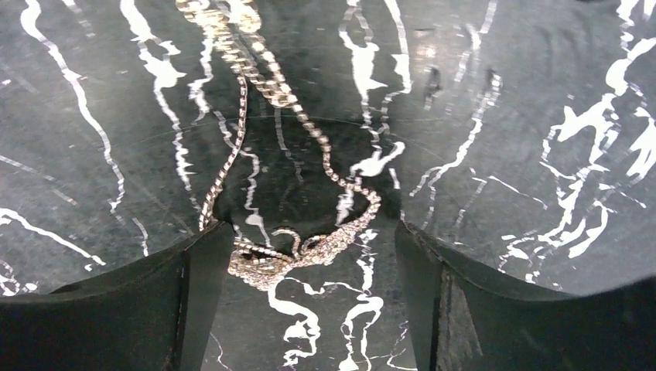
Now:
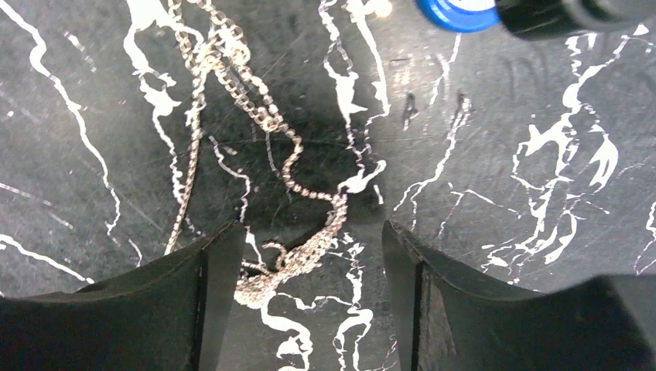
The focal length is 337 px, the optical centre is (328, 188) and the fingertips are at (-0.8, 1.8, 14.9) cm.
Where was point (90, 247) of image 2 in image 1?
[94, 224]
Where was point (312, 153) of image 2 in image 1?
[324, 132]
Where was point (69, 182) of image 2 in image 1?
[70, 156]
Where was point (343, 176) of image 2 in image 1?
[357, 158]
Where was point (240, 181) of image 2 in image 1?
[248, 160]
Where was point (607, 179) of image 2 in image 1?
[648, 170]
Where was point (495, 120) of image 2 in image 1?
[527, 100]
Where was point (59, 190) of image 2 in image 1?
[61, 165]
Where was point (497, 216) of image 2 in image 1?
[520, 206]
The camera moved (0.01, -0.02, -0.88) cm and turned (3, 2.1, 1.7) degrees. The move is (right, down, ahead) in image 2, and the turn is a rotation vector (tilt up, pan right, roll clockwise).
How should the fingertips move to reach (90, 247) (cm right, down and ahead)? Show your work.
In image 1: (94, 224)
Lens distortion: small
Without the rotation = (94, 224) rotated by (-3, -2.1, -1.7) degrees = (75, 251)
Disparity in x = 75 - 90 = -15 px
Pixels from centre = 75 - 328 = -253 px
Depth = (focal length · move right - pixels from centre · move ahead) / disparity = (337 · 0.01 - (-253) · (-0.88)) / (-15) = (3.37 - 222.64) / (-15) = -219.27 / (-15) = 14.6 cm
Right of the camera ≈ -10.5 cm
Down from the camera ≈ 2.6 cm
From the fingertips = (right, down, depth) - fingertips = (-10.5, 2.6, 14.6) - (-0.8, 1.8, 14.9) = (-9.7, 0.8, -0.3) cm
Between the fingers? no
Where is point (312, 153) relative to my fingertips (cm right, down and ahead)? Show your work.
In image 1: (324, 132)
Lens distortion: small
Without the rotation = (324, 132) rotated by (-3, -2.1, -1.7) degrees = (310, 150)
Disparity in y = 150 - 153 = -3 px, too small to triangulate
Depth ≈ 13.5 cm
Right of the camera = (x - centre x) · depth / focal length = (312 - 328) · 13.5 / 337 = -0.6 cm
Down from the camera = (y - centre y) · depth / focal length = (153 - 188) · 13.5 / 337 = -1.4 cm
From the fingertips = (right, down, depth) - fingertips = (-0.6, -1.4, 13.5) - (-0.8, 1.8, 14.9) = (0.2, -3.2, -1.4) cm
Between the fingers? no
